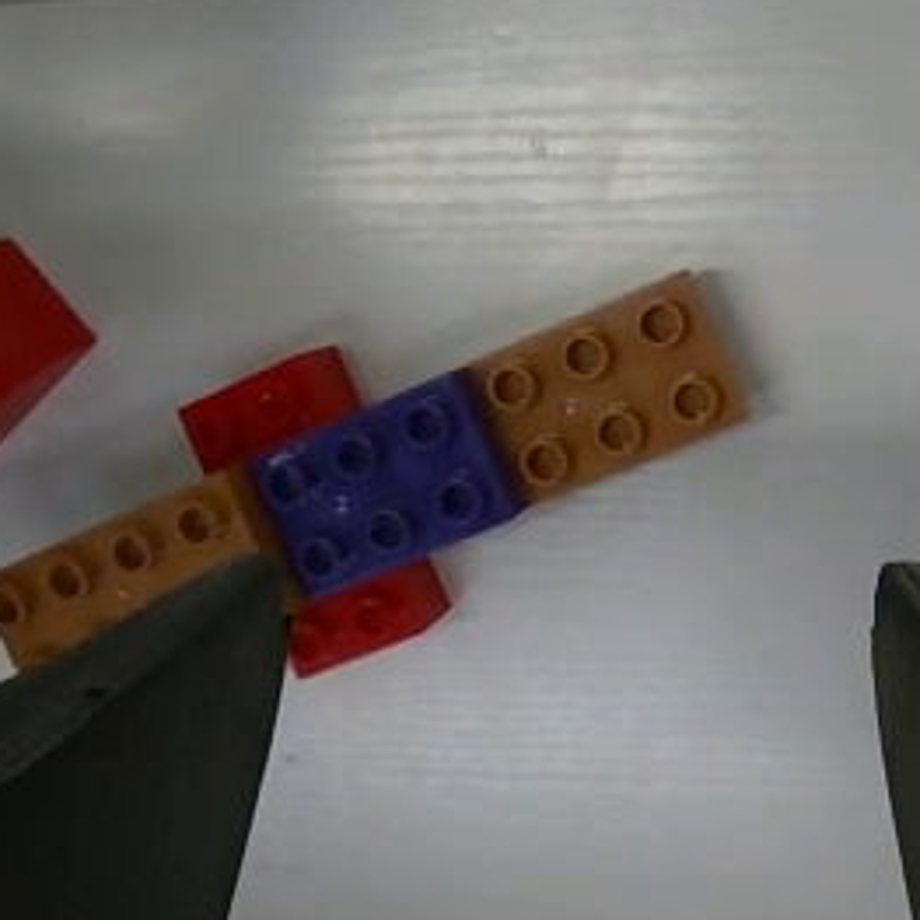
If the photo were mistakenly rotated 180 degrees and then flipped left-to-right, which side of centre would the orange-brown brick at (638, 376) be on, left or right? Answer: right
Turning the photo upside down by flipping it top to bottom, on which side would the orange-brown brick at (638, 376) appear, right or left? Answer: right
